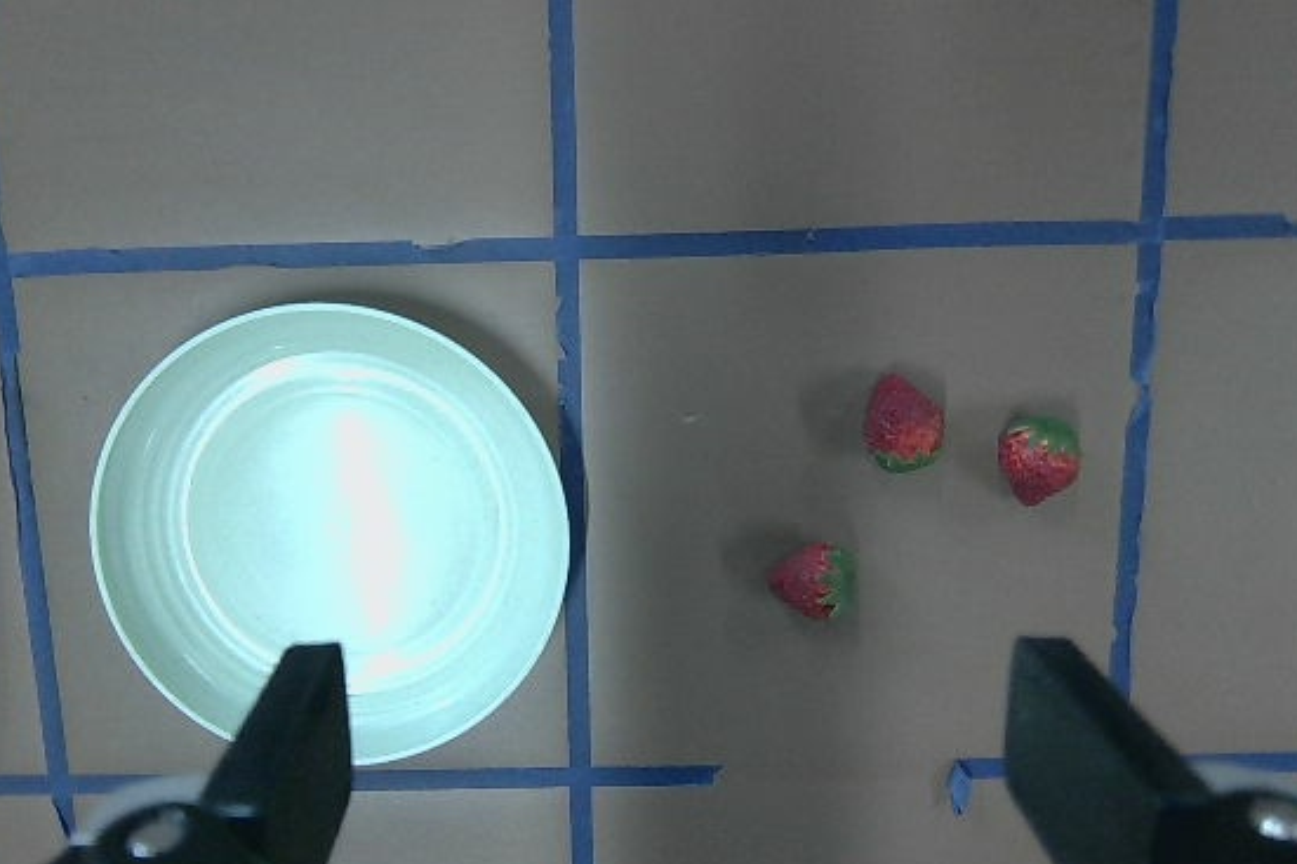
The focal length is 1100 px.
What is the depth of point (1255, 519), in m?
0.469
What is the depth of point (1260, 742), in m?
0.487
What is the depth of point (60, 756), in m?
0.496
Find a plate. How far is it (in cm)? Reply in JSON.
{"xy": [318, 474], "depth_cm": 46.4}
